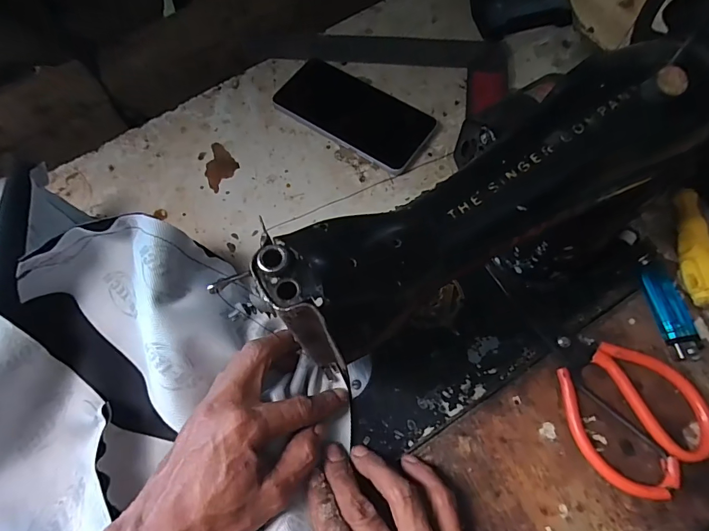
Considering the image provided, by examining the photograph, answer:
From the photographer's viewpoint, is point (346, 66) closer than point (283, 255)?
No

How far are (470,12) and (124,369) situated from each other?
0.525 meters

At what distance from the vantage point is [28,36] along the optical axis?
438 millimetres

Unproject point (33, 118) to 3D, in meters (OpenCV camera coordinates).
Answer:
(-0.371, -0.169, 0.485)

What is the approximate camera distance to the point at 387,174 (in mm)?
419

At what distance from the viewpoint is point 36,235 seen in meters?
0.360

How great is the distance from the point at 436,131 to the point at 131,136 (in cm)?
32.9

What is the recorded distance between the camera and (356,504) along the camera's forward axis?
28.6cm

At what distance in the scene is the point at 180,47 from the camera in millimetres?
529

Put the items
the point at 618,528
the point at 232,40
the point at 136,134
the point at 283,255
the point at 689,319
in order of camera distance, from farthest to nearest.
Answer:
the point at 232,40, the point at 136,134, the point at 689,319, the point at 618,528, the point at 283,255

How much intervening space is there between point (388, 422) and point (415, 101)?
0.325 metres

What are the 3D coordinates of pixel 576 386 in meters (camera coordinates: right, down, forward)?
(0.175, 0.096, 0.331)

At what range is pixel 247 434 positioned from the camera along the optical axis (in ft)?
0.882

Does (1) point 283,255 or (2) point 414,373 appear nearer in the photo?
(1) point 283,255

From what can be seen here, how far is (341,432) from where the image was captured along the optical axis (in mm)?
326

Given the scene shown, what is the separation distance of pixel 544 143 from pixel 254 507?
0.892 ft

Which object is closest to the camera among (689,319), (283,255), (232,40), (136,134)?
(283,255)

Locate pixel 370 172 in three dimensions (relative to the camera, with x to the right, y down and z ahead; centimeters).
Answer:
(1.6, -9.4, 42.3)

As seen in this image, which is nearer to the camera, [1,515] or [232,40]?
[1,515]

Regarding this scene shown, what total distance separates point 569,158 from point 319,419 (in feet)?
0.766

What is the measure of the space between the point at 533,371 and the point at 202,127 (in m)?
0.407

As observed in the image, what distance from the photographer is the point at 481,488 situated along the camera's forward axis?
312mm

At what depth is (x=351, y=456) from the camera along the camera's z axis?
316 millimetres
